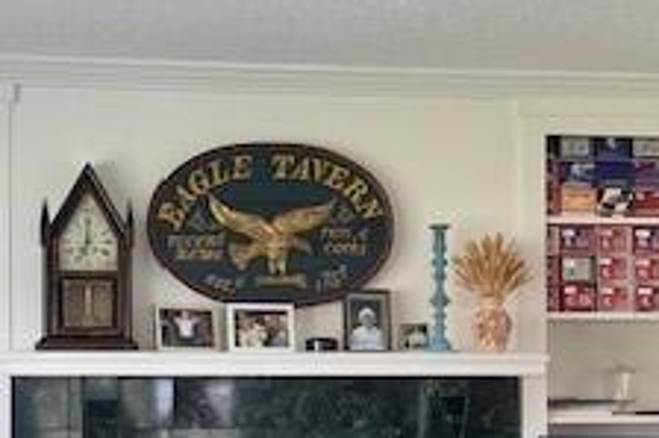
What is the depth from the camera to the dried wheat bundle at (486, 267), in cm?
427.0
